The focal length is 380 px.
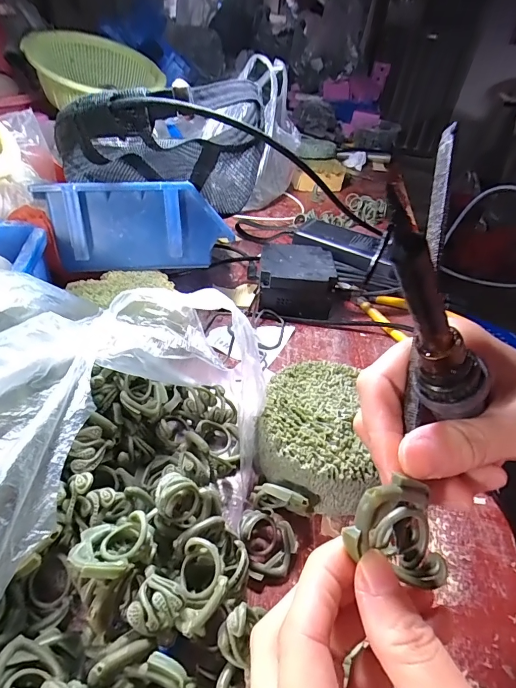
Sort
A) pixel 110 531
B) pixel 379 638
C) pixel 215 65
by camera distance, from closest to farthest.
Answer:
pixel 379 638
pixel 110 531
pixel 215 65

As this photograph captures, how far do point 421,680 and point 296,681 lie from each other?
0.108 ft

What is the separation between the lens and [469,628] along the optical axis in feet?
0.684

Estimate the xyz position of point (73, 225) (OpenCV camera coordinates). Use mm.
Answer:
(-169, -109, 348)

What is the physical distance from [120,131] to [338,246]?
259mm

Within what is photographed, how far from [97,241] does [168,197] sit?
8.1cm

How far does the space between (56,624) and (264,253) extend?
1.135 ft

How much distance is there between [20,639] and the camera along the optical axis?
17.0 centimetres

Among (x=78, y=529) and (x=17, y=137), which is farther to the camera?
(x=17, y=137)

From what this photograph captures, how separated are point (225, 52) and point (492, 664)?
1.246m

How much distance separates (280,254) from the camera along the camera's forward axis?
41.3cm

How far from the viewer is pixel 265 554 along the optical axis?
22.5 centimetres

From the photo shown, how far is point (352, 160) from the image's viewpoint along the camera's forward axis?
2.762 feet

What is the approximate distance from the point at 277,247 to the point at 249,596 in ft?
1.078

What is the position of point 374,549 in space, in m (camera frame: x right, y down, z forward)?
(0.039, 0.069, 0.128)

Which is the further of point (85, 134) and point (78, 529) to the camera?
point (85, 134)

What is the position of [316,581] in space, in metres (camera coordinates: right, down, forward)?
(0.019, 0.076, 0.122)

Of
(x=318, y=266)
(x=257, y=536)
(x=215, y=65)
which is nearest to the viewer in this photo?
(x=257, y=536)

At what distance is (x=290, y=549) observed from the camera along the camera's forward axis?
0.225m

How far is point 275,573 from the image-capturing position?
0.712 feet

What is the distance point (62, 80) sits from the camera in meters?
0.542

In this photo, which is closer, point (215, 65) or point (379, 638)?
point (379, 638)

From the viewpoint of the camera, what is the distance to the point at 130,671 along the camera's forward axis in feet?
0.543
